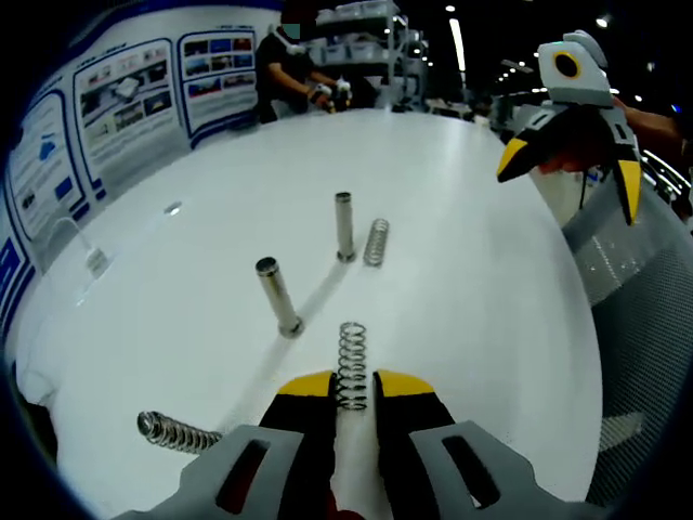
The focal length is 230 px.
[INFO] the spring at [352, 349] depth estimate: 13.4cm
[INFO] the spot at [211, 125] depth estimate: 161.2cm
[INFO] the pins at [279, 296] depth estimate: 11.6cm
[INFO] the spot at [405, 278] depth estimate: 17.6cm
